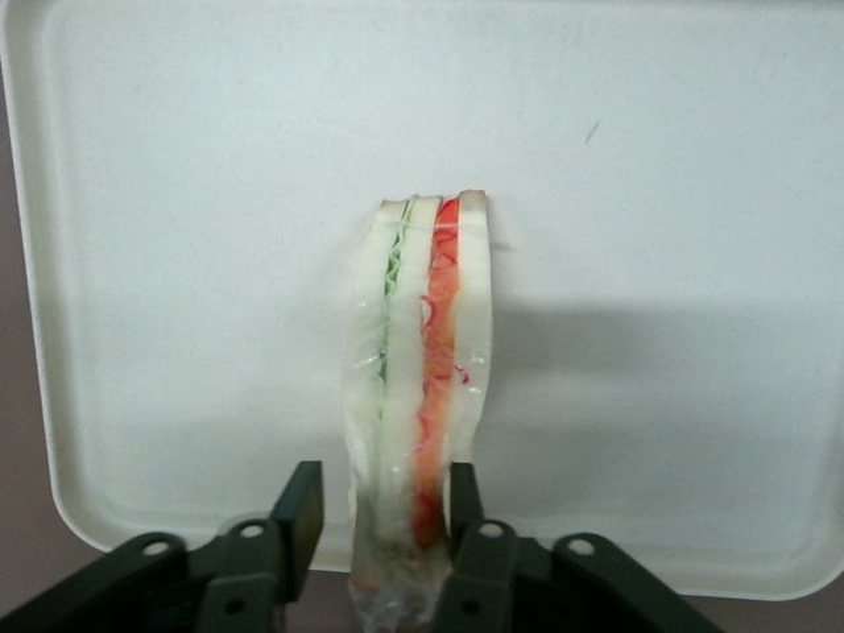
(1) Work out how far left or right the tray at pixel <198, 198> is from the claw. In inches, please.
Solution: left 3.4 inches
(2) How far left or right should I steer the arm to line up with the sandwich at pixel <414, 396> (inches)?
Solution: right 0.3 inches
(3) What's the along-axis gap between the gripper tips and the sandwich at pixel <414, 396> (inches)?
Solution: approximately 0.3 inches
(4) Please report the distance between the lens and the tray at pixel <198, 198>. In inches, please.
Solution: approximately 8.8 inches
